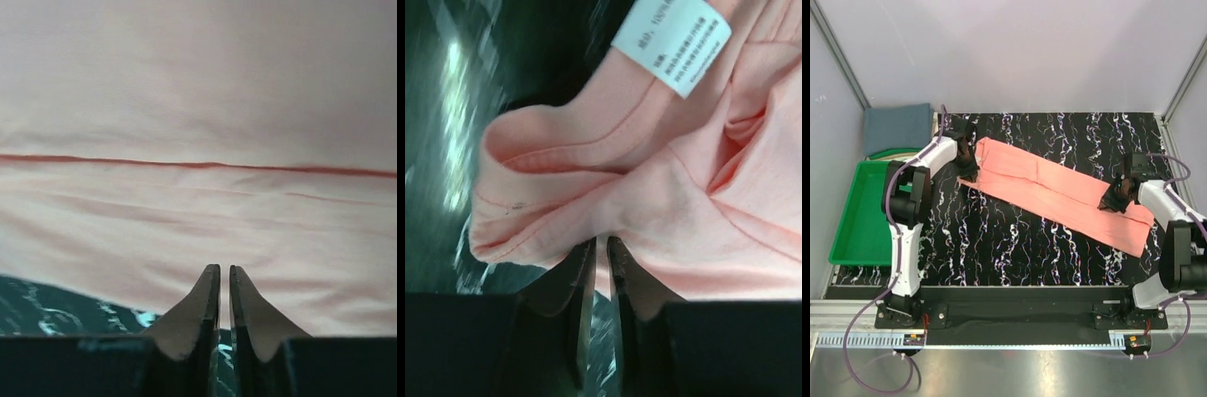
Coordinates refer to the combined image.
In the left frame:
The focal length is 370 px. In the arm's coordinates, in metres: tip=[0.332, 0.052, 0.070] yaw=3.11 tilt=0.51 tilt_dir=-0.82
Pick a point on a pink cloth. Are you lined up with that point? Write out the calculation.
Pink cloth: pixel (234, 109)
Spot straight below the gripper: (266, 211)
Error right in the picture ≈ -0.018 m
Error up in the picture ≈ 0.051 m
Picture right, in the arm's axes = (cos(yaw), sin(yaw)) = (cos(3.11), sin(3.11)) = (-1.000, 0.032)
Picture up, in the arm's axes = (-sin(yaw), cos(yaw)) = (-0.032, -1.000)
Move = error right × picture right + error up × picture up = -0.018 × (-1.000, 0.032) + 0.051 × (-0.032, -1.000) = (0.016, -0.052) m
Target = tip + move = (0.332, 0.052) + (0.016, -0.052) = (0.348, 0.000) m
Length of the move = √(0.016² + (-0.052)²) = 0.054 m
Lined up (within 0.02 m)? 0.054 ≥ 0.02, so no
